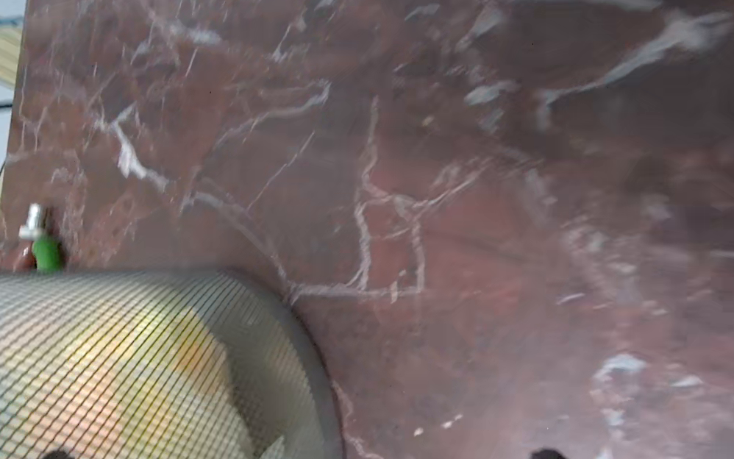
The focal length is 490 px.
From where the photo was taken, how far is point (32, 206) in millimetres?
420

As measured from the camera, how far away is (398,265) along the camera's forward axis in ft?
0.832

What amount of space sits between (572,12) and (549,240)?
8.9cm

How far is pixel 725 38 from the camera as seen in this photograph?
0.627ft

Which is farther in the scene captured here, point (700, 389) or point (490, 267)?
point (490, 267)

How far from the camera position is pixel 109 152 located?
0.383 metres

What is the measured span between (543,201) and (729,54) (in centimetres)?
7.7

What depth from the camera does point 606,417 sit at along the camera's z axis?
8.30 inches

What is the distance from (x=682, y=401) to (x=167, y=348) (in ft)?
0.650

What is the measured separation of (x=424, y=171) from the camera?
247mm

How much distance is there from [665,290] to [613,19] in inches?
3.90

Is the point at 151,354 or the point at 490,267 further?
the point at 490,267

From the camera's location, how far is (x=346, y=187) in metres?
0.269

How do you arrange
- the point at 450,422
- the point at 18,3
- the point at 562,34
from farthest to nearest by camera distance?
the point at 18,3 > the point at 450,422 > the point at 562,34

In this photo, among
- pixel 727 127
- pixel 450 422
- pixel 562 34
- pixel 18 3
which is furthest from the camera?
pixel 18 3

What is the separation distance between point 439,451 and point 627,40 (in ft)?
0.595

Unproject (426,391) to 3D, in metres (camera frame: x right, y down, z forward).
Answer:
(0.026, 0.070, 0.246)

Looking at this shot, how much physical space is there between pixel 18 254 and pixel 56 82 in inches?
6.12

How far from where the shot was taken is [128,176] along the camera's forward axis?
1.210ft

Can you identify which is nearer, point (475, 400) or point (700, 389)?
point (700, 389)

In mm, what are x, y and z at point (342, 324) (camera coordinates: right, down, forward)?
(-15, 46, 270)

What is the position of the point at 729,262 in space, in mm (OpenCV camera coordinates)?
(123, 10, 192)

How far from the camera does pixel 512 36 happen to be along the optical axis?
22.6 centimetres
